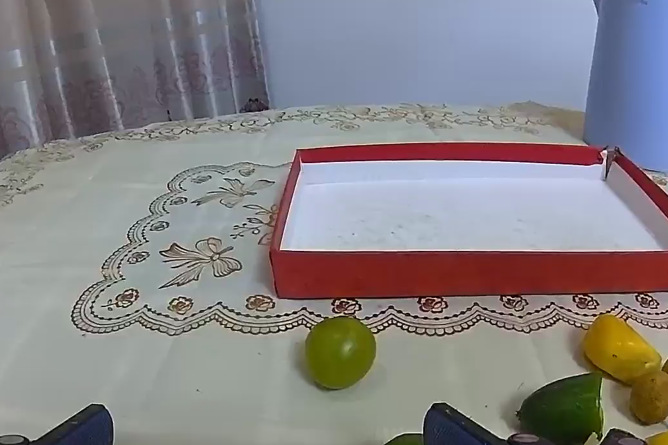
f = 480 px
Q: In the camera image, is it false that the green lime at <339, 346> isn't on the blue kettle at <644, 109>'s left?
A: yes
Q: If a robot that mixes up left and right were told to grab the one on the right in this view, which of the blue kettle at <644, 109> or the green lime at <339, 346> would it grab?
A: the green lime
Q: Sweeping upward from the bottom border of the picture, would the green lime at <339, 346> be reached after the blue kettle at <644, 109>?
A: no
